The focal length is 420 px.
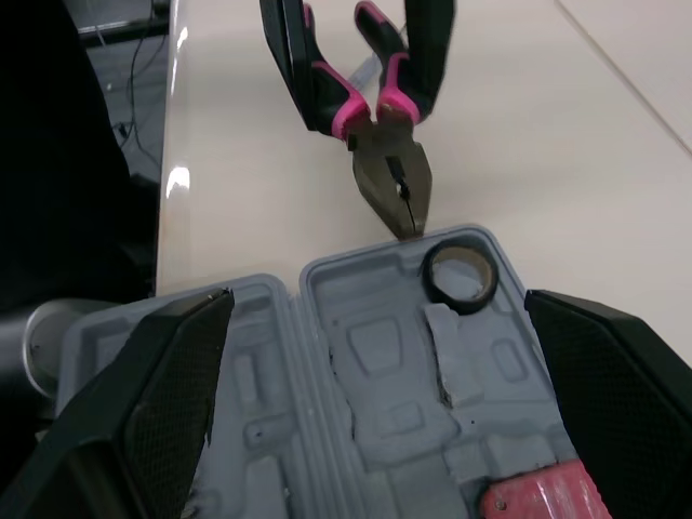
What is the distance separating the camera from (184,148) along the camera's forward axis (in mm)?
321

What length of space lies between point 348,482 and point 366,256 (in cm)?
11.7

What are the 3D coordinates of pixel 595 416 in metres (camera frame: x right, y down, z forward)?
(0.044, 0.028, 0.075)

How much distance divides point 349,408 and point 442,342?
0.059 metres

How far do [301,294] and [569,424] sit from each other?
0.166 meters

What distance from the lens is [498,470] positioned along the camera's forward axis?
0.190 metres

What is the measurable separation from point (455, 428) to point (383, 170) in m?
0.126

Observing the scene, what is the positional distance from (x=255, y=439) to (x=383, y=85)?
0.170 meters

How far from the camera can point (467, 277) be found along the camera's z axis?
24.5 centimetres

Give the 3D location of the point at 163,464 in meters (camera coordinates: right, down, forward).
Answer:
(-0.028, 0.030, 0.063)

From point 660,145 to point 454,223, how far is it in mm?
182

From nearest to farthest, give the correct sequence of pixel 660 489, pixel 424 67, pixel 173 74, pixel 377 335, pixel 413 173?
pixel 660 489 < pixel 424 67 < pixel 413 173 < pixel 377 335 < pixel 173 74

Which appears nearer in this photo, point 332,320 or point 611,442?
point 611,442

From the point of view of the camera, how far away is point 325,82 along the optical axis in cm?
16.4

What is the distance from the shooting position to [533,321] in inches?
3.96

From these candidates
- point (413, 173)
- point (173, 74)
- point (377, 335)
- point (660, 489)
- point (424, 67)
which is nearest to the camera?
point (660, 489)

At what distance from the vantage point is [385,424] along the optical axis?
0.670 feet

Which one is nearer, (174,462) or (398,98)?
(174,462)

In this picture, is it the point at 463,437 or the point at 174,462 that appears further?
the point at 463,437

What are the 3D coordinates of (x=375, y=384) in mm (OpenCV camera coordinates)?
(14, 62, 215)

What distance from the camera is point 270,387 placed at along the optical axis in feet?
0.698

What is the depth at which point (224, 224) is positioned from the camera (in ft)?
0.925

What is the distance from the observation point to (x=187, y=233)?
279mm
